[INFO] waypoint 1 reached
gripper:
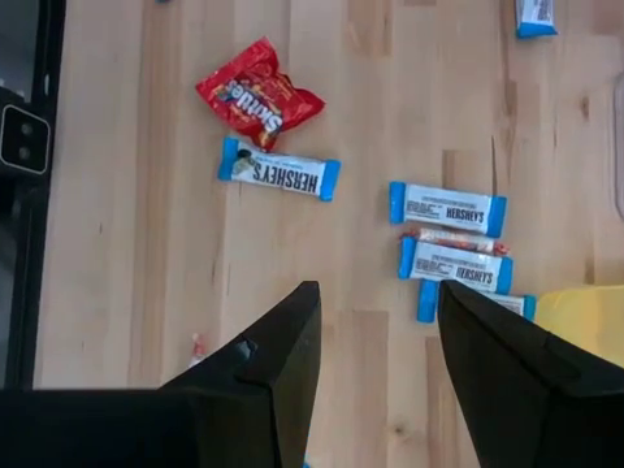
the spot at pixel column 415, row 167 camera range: 348 mm
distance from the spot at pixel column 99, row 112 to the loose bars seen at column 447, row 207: 294 mm
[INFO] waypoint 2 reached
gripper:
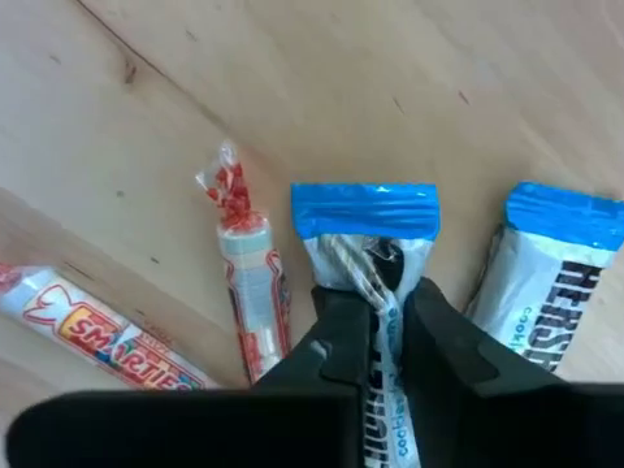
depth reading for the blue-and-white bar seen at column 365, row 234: 94 mm
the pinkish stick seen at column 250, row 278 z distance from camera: 99 mm
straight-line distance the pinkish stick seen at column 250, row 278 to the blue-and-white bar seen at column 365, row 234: 28 mm
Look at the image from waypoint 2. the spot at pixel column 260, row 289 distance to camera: 100 mm
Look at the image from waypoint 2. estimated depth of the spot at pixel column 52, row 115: 96 mm
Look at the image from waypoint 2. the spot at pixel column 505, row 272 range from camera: 99 mm
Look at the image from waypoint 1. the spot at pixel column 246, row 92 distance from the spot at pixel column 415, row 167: 149 mm
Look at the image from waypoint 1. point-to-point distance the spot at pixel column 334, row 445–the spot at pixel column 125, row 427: 331 mm
